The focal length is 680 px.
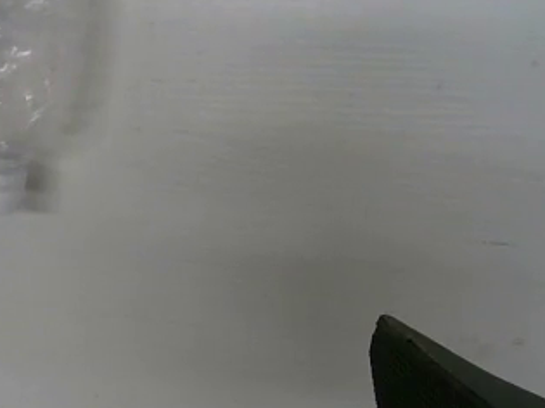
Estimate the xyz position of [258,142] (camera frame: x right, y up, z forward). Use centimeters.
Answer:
(-0.7, 2.8, 32.2)

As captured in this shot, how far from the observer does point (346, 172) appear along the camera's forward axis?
1.053 ft

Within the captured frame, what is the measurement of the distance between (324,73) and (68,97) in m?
0.124

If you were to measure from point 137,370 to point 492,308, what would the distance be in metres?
0.190

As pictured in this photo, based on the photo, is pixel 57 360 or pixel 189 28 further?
pixel 57 360

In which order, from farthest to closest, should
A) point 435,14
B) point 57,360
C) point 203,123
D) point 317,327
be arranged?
point 57,360, point 317,327, point 203,123, point 435,14

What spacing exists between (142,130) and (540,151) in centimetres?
17.9

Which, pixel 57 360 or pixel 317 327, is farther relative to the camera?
pixel 57 360

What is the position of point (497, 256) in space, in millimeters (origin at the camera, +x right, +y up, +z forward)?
(103, -25, 325)

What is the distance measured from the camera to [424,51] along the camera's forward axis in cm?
30.0

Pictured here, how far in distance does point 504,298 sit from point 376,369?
0.205 metres

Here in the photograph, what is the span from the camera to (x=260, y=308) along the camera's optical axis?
350mm

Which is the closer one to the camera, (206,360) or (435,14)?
(435,14)

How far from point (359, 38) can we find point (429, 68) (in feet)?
0.107

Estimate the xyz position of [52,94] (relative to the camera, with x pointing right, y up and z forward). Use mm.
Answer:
(-108, 54, 327)

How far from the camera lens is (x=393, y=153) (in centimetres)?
31.5

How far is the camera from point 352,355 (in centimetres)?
35.2

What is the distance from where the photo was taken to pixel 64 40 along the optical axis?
0.318 metres

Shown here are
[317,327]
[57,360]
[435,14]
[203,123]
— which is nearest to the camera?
[435,14]

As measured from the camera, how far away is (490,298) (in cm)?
33.2

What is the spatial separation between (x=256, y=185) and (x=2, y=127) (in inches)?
5.26

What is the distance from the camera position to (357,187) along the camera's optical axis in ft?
1.059

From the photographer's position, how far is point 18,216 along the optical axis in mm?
351
